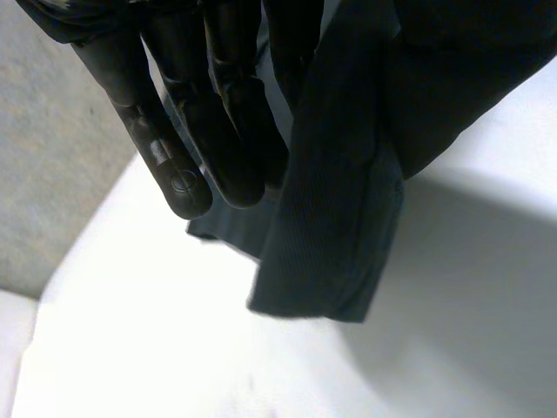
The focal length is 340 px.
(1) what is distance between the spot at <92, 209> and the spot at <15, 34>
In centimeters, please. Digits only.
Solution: 29.8
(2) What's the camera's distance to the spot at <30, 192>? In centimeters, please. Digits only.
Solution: 58.8
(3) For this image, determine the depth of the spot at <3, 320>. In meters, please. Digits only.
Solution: 0.551
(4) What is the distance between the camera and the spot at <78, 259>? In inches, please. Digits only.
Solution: 22.8
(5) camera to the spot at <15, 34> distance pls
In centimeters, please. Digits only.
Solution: 51.1
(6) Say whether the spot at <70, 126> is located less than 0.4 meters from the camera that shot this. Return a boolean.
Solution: false
